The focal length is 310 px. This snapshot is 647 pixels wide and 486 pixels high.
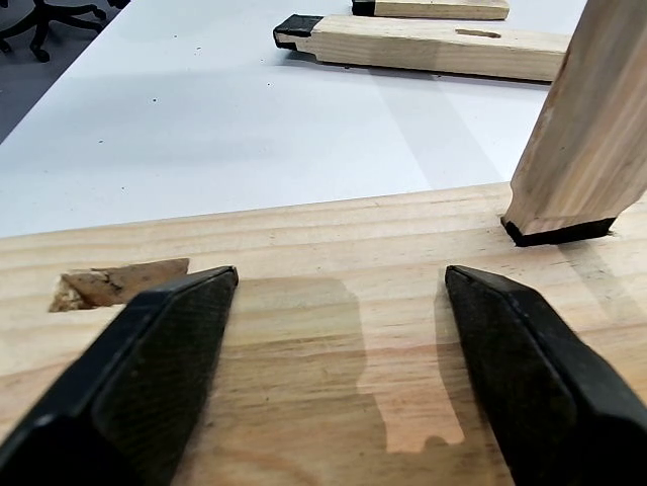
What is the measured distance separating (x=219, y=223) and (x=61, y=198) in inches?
3.81

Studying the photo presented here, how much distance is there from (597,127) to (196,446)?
0.13 m

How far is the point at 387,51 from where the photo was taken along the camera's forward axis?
0.22 m

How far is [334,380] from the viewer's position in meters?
0.09

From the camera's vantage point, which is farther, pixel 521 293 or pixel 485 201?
pixel 485 201

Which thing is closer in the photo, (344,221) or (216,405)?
(216,405)

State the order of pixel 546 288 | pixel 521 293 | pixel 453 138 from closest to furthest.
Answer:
pixel 521 293, pixel 546 288, pixel 453 138

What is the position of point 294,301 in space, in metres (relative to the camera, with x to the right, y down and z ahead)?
(-0.012, 0.014, 0.102)

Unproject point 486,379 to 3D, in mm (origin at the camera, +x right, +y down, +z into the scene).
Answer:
(37, 28, 72)

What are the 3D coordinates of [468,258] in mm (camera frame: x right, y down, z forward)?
(50, 0, 110)

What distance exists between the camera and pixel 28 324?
0.10m

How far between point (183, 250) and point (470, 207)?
112mm

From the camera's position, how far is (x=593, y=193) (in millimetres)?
94

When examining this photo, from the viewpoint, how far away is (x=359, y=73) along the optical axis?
0.725 ft

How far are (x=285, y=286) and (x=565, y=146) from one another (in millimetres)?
92

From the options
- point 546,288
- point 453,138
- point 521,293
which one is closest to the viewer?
point 521,293

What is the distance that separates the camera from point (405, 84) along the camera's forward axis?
0.21 m

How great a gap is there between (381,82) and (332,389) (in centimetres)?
20.6

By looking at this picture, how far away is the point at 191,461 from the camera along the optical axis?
74 mm

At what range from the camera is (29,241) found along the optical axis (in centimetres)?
11.3

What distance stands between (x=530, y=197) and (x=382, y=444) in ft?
0.29

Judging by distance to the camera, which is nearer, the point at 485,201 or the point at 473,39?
the point at 485,201

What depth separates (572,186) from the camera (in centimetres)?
9.1
